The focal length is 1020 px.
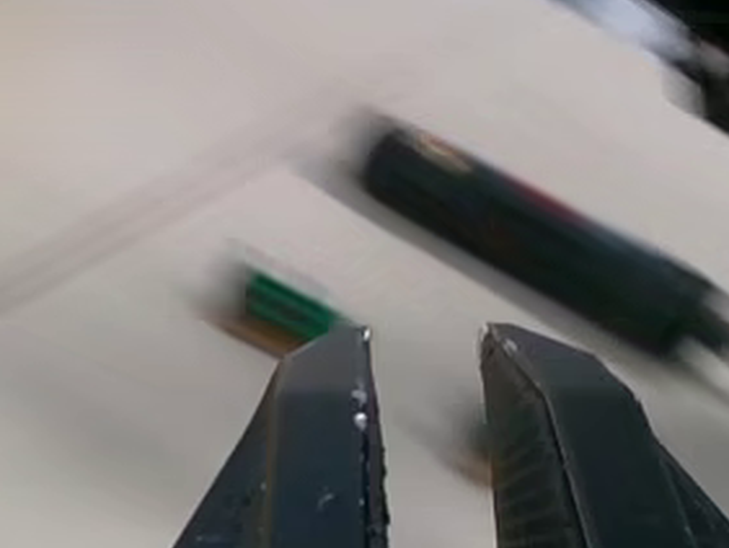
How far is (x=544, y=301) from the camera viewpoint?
0.415m

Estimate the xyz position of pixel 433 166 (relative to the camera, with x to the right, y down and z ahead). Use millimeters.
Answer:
(27, -43, 410)

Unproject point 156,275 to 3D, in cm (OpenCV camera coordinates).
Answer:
(-7.1, 0.0, 35.0)

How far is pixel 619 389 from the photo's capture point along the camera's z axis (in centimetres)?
8.1

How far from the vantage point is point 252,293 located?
33.5 cm

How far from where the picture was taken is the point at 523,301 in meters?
0.411

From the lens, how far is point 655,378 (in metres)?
0.401

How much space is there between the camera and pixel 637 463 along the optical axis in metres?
0.072

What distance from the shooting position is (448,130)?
1.624 feet

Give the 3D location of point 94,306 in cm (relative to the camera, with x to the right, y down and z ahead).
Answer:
(-8.7, 1.0, 33.0)

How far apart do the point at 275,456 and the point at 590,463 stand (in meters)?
0.022

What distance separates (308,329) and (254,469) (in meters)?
0.260

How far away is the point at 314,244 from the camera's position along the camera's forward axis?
1.294ft

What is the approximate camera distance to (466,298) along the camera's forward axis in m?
0.400
